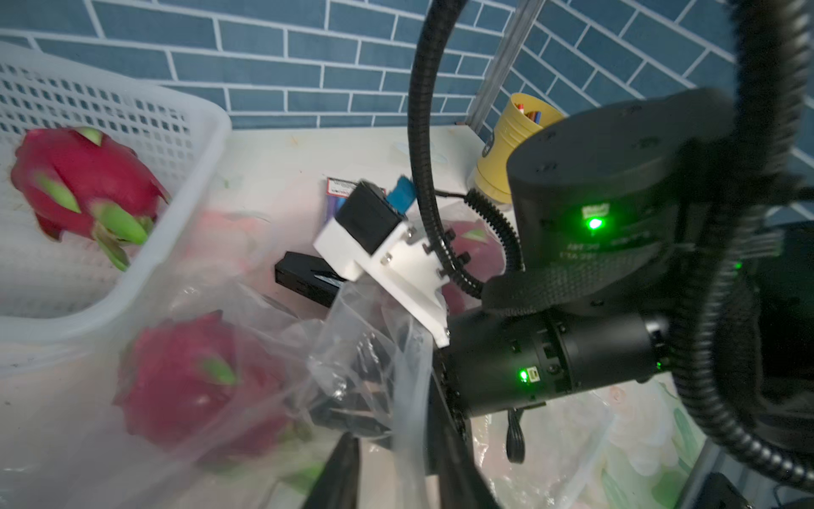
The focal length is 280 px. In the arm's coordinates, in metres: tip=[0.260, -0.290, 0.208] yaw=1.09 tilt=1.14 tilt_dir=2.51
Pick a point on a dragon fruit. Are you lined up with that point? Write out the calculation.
Dragon fruit: at (86, 184)
Spot straight below the gripper: (324, 476)
Error right in the picture ~ -0.234 m
Error up in the picture ~ 0.183 m
Picture right, in the arm's axes = (cos(yaw), sin(yaw)) = (cos(1.09), sin(1.09)) = (0.462, 0.887)
Picture up, in the arm's axes = (-sin(yaw), cos(yaw)) = (-0.887, 0.462)
Move = error right * picture right + error up * picture up = -0.234 * (0.462, 0.887) + 0.183 * (-0.887, 0.462) = (-0.270, -0.123) m
Target = tip + move = (0.260, -0.290) + (-0.270, -0.123) = (-0.010, -0.413) m
Distance to move = sqrt((-0.270)**2 + (-0.123)**2) = 0.297 m
Lined up (within 0.02 m)? 0.297 >= 0.02, so no
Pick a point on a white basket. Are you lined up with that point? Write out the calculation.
White basket: at (63, 290)
Spot straight below the gripper: (324, 476)
Error right in the picture ~ -0.252 m
Error up in the picture ~ 0.127 m
Picture right, in the arm's axes = (cos(yaw), sin(yaw)) = (cos(1.09), sin(1.09)) = (0.462, 0.887)
Picture up, in the arm's axes = (-sin(yaw), cos(yaw)) = (-0.887, 0.462)
Move = error right * picture right + error up * picture up = -0.252 * (0.462, 0.887) + 0.127 * (-0.887, 0.462) = (-0.229, -0.165) m
Target = tip + move = (0.260, -0.290) + (-0.229, -0.165) = (0.031, -0.455) m
Distance to move = sqrt((-0.229)**2 + (-0.165)**2) = 0.282 m
Lined up (within 0.02 m)? 0.282 >= 0.02, so no
